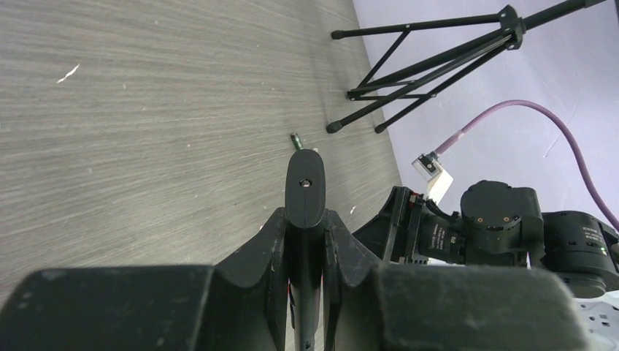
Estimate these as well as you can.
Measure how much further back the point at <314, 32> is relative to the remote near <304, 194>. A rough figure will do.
0.48 meters
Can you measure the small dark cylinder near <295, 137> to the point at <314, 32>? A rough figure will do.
0.25 meters
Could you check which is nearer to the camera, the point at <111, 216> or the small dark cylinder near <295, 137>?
the point at <111, 216>
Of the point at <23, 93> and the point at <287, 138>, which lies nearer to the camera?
the point at <23, 93>
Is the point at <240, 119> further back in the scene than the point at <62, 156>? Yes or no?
yes
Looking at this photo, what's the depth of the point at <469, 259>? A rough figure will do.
0.36 meters
